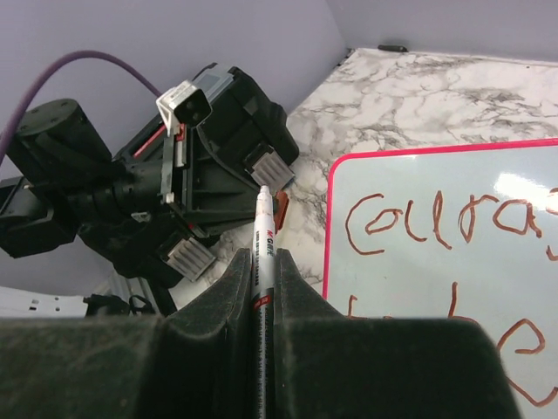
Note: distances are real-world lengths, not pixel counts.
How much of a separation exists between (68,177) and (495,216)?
0.378 meters

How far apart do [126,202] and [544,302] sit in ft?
1.201

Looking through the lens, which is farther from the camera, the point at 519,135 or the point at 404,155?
the point at 519,135

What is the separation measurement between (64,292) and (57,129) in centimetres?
64.0

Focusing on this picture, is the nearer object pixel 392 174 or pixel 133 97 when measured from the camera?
pixel 392 174

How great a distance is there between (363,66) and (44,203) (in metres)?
0.703

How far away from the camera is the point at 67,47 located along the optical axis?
0.595 m

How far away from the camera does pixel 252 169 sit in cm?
63.2

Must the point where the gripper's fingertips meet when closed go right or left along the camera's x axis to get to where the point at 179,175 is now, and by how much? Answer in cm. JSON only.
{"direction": "left", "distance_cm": 8.9}

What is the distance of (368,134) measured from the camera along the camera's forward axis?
2.118ft

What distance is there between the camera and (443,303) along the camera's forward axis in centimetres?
30.0

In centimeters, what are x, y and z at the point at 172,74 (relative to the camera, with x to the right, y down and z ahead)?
(-22.5, -28.2, 70.3)

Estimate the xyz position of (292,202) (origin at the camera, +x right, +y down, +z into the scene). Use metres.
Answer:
(0.021, -0.018, 0.646)

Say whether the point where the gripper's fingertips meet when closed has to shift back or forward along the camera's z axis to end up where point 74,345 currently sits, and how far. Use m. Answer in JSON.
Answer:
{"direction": "back", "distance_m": 0.116}

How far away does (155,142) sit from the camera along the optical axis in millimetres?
599

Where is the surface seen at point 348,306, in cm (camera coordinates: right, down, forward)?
(7.0, 9.9, 35.5)

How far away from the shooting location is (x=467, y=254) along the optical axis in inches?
11.45

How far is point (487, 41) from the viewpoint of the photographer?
0.590 m

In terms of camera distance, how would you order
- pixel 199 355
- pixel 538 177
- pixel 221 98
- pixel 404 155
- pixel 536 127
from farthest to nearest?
pixel 221 98
pixel 536 127
pixel 404 155
pixel 538 177
pixel 199 355

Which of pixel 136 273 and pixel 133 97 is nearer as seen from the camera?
pixel 136 273

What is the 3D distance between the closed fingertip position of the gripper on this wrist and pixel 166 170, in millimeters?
200

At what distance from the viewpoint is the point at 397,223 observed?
0.328 meters

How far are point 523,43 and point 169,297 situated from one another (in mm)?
761

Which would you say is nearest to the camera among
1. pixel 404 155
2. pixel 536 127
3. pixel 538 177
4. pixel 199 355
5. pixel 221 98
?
pixel 199 355

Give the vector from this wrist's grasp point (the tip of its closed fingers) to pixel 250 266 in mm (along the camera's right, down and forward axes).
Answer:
(-4, -1, -34)

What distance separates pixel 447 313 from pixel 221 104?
0.465 m

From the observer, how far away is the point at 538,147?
0.264 metres
